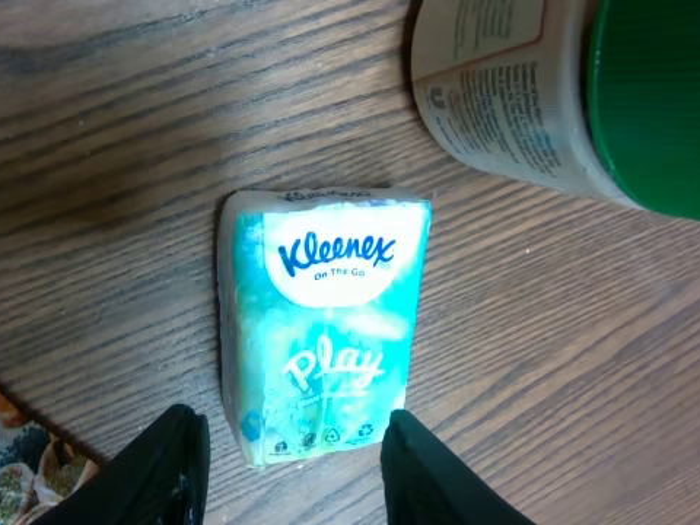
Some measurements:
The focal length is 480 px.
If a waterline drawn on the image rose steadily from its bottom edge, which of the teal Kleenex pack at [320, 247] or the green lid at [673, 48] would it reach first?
the teal Kleenex pack
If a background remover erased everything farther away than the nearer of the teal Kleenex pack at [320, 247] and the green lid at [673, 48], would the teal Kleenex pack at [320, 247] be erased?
yes
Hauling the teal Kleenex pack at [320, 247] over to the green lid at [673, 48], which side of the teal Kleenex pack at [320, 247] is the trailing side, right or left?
left
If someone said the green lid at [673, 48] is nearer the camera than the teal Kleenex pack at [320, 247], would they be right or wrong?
right
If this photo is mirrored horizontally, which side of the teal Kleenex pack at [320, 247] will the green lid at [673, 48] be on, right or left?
left
